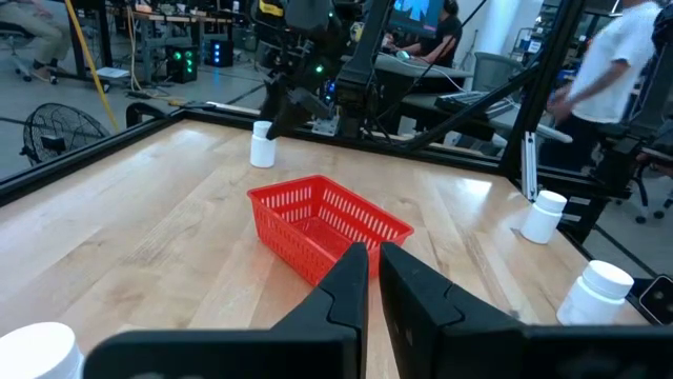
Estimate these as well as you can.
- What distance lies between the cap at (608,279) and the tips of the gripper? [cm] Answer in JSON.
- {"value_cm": 31.2}
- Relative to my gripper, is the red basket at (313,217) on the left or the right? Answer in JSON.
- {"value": "left"}
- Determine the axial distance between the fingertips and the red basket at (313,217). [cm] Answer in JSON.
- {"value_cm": 31.4}
